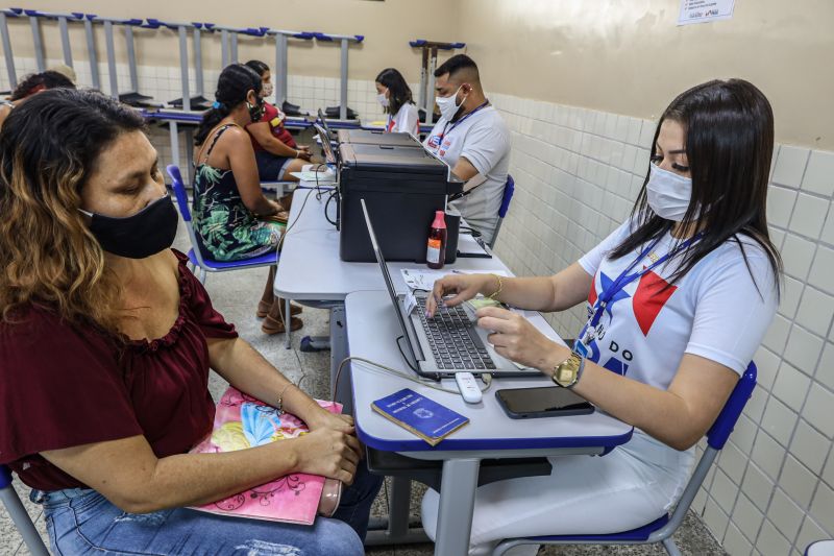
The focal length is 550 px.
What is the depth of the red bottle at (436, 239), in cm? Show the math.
Opposite edges: (438, 210), (434, 269)
True size ≈ 18.4 cm
Size in the image = √((438 − 434)² + (269 − 210)²) = 59 px
Distance from the camera = focal length × true size / size in the image = 550 × 18.4 / 59 = 171.5 cm
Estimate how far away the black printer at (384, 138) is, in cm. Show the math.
Opposite edges: (337, 136), (416, 139)
True size ≈ 33.9 cm
Size in the image = √((416 − 337)² + (139 − 136)²) = 79 px
Distance from the camera = focal length × true size / size in the image = 550 × 33.9 / 79 = 236.0 cm
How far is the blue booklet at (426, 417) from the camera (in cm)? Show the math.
Opposite edges: (371, 404), (469, 420)
True size ≈ 17.5 cm
Size in the image = √((469 − 371)² + (420 − 404)²) = 99 px
Distance from the camera = focal length × true size / size in the image = 550 × 17.5 / 99 = 97.2 cm
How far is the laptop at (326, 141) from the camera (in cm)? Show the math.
Opposite edges: (318, 123), (334, 164)
True size ≈ 22.2 cm
Size in the image = √((334 − 318)² + (164 − 123)²) = 44 px
Distance from the camera = focal length × true size / size in the image = 550 × 22.2 / 44 = 277.5 cm
